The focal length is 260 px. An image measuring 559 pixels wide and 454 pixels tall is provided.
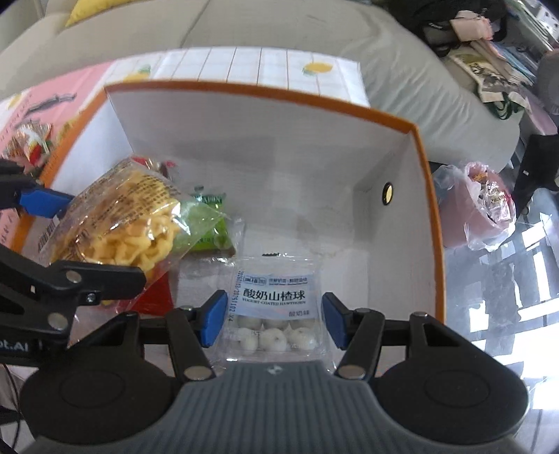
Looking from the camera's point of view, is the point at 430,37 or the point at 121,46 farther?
the point at 430,37

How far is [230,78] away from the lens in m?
0.364

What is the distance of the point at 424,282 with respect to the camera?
0.515 ft

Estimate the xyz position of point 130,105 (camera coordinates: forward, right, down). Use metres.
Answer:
(0.205, -0.143, -0.128)

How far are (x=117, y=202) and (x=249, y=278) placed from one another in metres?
0.083

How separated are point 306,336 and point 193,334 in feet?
0.227

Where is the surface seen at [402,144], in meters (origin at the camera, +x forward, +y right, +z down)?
(0.208, 0.114, -0.084)

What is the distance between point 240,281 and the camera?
138mm

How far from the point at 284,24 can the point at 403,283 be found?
0.599m

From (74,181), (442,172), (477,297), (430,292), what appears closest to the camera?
(430,292)

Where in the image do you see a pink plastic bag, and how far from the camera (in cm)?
(485, 209), 53.7 cm

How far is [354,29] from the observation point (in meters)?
0.484

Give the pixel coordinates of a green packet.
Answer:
(209, 223)

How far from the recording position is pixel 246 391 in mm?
47

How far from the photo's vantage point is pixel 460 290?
2.367ft

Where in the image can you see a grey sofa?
(314,31)

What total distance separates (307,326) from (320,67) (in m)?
0.455

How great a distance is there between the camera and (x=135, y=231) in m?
0.119

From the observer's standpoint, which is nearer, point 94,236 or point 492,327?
point 94,236

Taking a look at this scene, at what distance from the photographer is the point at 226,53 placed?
0.399 metres
